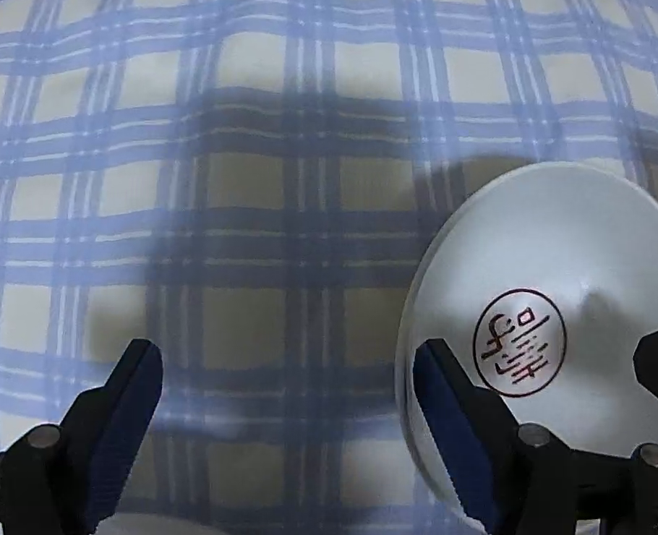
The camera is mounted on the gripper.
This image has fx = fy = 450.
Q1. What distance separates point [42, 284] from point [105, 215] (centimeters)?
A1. 4.2

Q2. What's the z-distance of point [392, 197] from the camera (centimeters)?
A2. 16.9

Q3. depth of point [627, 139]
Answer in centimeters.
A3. 17.0

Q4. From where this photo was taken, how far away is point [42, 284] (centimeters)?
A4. 16.0

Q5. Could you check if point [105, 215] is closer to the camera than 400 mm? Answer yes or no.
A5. Yes.

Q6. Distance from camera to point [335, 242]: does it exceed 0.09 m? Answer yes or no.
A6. Yes.

